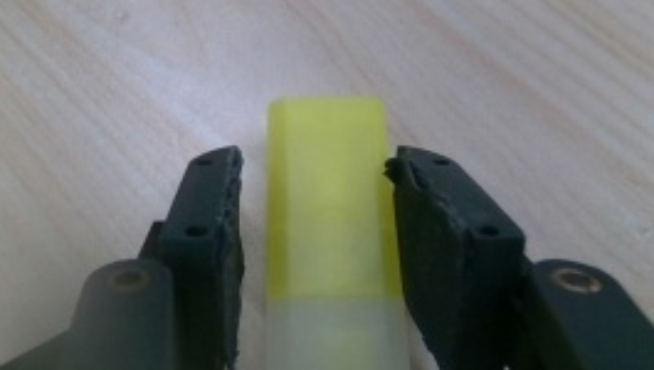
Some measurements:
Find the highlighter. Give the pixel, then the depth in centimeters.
(329, 235), 8.8cm
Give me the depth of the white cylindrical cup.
Not in this picture
